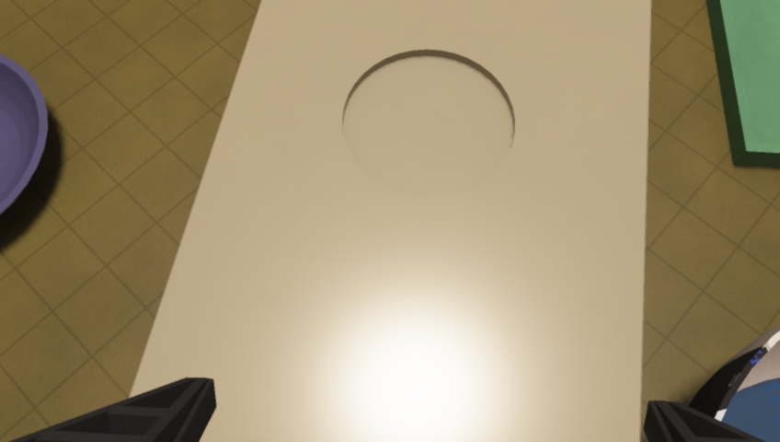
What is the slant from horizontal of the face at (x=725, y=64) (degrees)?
90
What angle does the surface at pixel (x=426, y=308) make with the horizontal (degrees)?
0
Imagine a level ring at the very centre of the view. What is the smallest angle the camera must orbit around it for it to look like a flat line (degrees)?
67
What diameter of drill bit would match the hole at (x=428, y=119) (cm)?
5
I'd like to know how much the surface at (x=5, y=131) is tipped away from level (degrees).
3
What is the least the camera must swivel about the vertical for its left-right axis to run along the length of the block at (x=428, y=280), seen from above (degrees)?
80
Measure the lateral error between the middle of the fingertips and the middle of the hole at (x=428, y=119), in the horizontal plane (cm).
8
